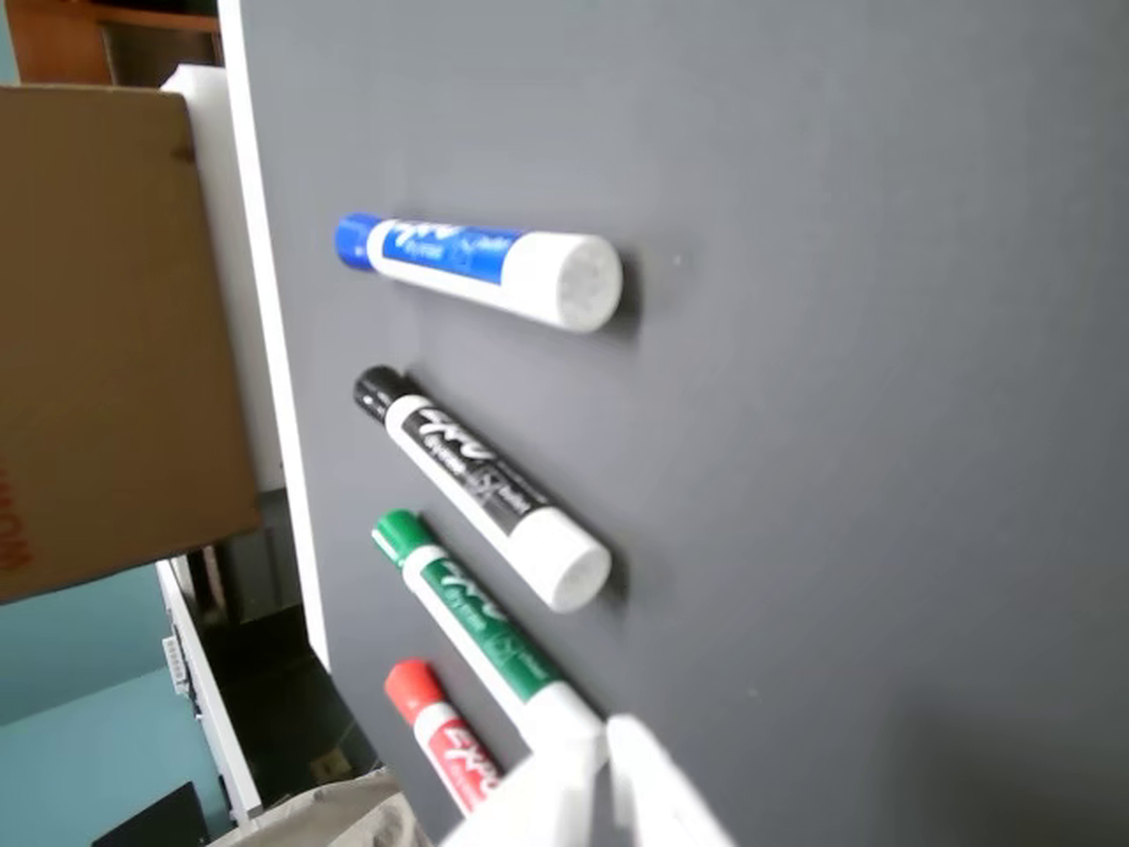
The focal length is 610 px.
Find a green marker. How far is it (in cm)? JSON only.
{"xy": [551, 715], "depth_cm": 15.9}
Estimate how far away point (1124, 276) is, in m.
0.06
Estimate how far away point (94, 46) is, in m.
1.37
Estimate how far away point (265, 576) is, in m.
2.35
